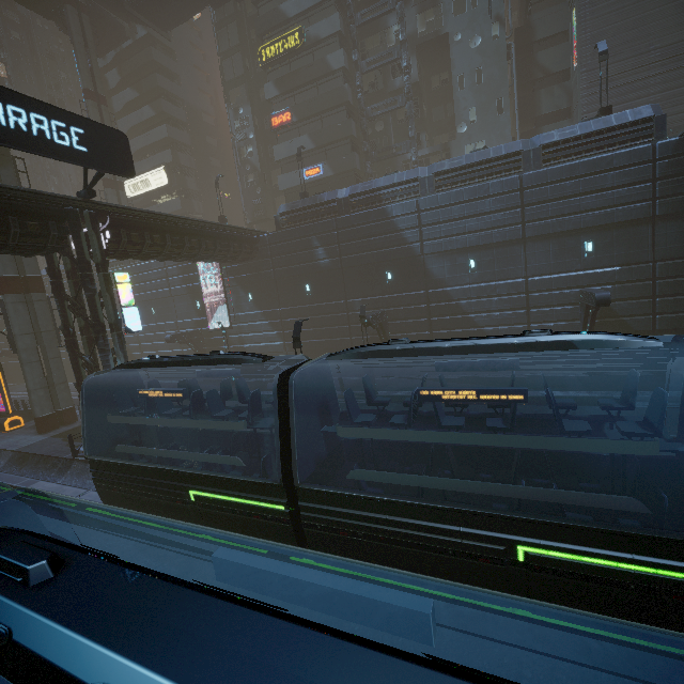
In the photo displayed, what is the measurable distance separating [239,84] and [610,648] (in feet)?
162

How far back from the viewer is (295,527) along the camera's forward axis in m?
8.57

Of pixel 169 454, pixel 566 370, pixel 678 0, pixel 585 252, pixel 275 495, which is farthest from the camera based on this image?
pixel 678 0

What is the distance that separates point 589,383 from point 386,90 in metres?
32.0

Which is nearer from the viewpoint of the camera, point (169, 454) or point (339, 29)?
point (169, 454)

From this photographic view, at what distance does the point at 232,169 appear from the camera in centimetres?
5459

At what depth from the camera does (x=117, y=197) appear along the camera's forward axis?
38.3m

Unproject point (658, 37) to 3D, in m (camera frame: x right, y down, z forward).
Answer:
(22.53, -21.62, 24.31)

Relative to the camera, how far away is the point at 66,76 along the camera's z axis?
197 feet

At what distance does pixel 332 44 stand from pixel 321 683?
4255cm

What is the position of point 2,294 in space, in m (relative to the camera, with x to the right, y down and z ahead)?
(-20.76, -2.91, 20.92)

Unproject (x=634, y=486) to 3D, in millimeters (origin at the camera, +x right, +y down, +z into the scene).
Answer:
(5823, 2885, 6812)

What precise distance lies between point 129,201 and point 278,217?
34638 mm

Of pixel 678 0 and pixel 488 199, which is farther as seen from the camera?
pixel 678 0

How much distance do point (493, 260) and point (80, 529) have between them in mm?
24471

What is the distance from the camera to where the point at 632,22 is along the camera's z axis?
24703 millimetres

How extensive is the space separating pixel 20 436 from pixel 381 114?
127ft

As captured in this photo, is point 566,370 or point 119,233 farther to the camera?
point 566,370

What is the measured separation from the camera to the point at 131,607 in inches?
67.1

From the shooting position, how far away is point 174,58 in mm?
46062

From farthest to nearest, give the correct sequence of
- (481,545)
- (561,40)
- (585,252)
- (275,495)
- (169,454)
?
(561,40), (585,252), (169,454), (275,495), (481,545)

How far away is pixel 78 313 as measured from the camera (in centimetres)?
1714

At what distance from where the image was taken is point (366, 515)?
7.43 metres
